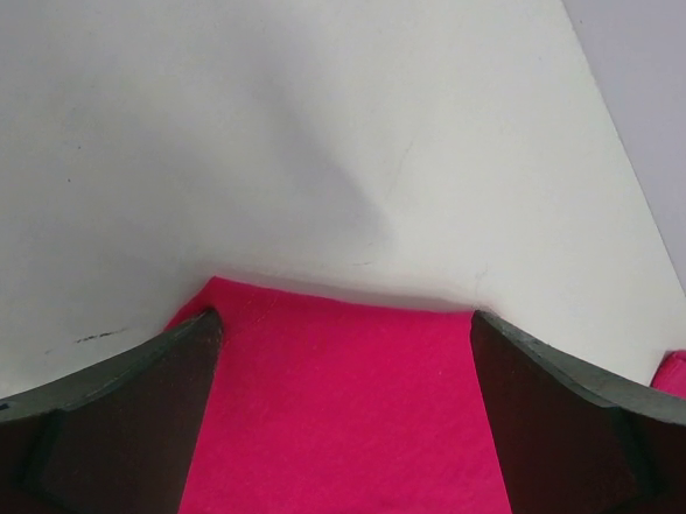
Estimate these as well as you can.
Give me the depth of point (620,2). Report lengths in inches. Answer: 7.2 in
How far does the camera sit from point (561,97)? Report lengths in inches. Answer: 8.5 in
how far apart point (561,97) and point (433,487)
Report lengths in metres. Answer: 0.213 m
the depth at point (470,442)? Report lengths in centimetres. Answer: 25.4 cm
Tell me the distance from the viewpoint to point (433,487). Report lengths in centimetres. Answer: 24.9 cm
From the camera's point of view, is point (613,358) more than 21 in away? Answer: No
